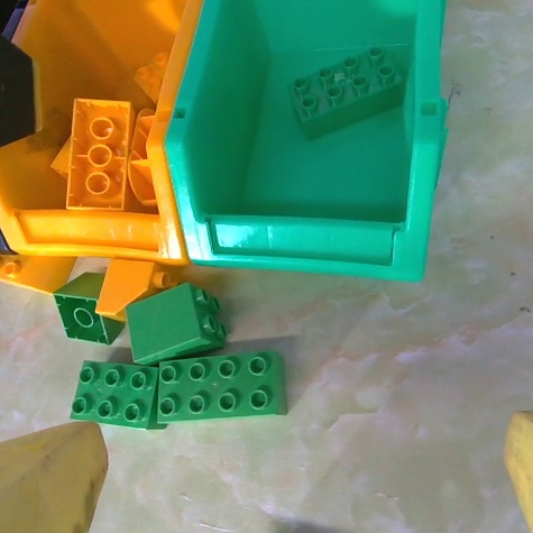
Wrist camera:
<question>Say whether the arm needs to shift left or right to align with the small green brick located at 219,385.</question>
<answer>left</answer>
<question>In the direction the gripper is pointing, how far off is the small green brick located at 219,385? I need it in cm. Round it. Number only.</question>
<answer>11</answer>
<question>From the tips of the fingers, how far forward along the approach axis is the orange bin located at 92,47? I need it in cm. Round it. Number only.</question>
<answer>27</answer>
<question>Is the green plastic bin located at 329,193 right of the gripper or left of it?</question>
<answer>right</answer>
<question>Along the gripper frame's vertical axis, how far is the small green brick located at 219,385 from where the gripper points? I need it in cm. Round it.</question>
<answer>7 down</answer>
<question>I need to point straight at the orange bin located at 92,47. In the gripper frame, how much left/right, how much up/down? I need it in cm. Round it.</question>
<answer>15 to the left / 9 up</answer>
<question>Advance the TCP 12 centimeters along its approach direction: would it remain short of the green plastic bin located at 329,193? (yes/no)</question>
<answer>Yes.</answer>
